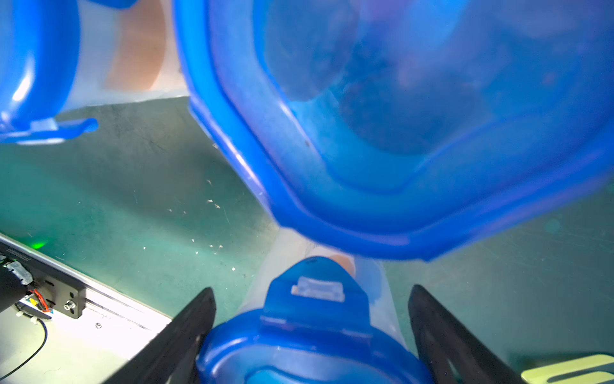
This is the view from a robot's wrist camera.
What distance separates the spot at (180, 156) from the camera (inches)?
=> 9 inches.
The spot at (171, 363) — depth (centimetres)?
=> 7 centimetres.
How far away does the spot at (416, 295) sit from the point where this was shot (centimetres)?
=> 9 centimetres.
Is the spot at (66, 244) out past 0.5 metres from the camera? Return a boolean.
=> False
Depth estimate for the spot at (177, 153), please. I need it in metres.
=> 0.22 metres.
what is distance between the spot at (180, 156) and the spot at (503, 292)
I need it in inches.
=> 14 inches.
